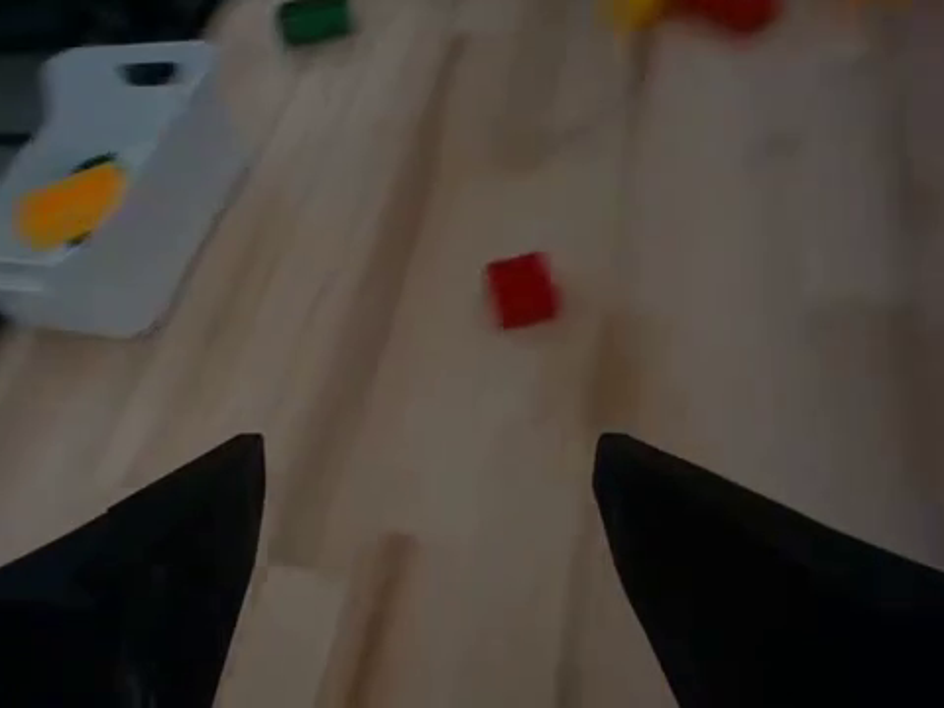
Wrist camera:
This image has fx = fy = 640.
Would shifting the gripper to the left, as the camera sees it, shrink its sideways misalignment with the small red block at (x=524, y=294)?

no

Tap the small red block at (x=524, y=294) on its side farthest from the small orange block at (x=65, y=209). Does it scoot right or left as the camera sees it?

left

On a centred gripper, which side is a bumper pad against the small orange block at (x=65, y=209) least needed, right or left?

right

